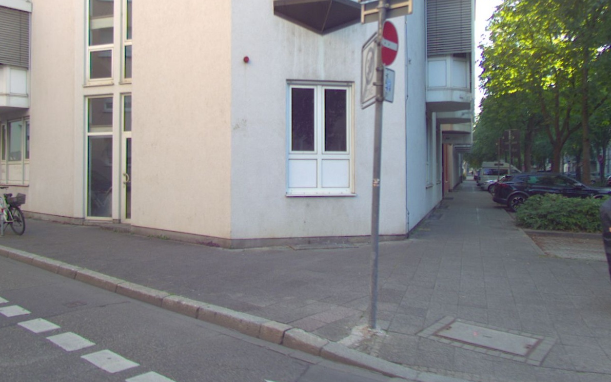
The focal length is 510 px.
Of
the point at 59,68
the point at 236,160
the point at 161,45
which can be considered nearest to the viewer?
the point at 236,160

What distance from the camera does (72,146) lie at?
43.0ft

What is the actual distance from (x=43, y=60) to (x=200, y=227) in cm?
847

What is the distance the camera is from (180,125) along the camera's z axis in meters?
10.0

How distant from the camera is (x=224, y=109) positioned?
9139mm

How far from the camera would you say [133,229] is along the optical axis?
11.1 metres

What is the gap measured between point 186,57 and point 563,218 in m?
9.45

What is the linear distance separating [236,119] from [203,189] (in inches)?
58.2

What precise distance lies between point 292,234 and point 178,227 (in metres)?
2.37

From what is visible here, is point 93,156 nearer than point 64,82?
No

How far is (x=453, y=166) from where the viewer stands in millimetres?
35687

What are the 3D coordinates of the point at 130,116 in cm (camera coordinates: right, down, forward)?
(-391, -160, 1107)

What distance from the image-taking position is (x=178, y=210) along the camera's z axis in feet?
33.2

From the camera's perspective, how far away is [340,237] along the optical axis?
9.74m

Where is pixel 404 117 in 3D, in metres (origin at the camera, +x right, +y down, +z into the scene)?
(1.89, -1.38, 10.03)

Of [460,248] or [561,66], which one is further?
[561,66]

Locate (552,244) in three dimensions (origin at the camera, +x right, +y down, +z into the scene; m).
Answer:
(5.12, 1.05, 11.28)

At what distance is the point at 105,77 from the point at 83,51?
95.9 inches

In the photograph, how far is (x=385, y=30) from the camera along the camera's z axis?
15.9 feet

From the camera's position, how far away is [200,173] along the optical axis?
9.67 meters

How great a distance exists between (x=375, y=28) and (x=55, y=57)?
38.9 feet

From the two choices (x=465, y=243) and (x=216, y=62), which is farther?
(x=465, y=243)

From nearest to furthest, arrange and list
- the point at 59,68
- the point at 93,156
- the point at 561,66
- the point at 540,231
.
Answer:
the point at 540,231, the point at 59,68, the point at 93,156, the point at 561,66
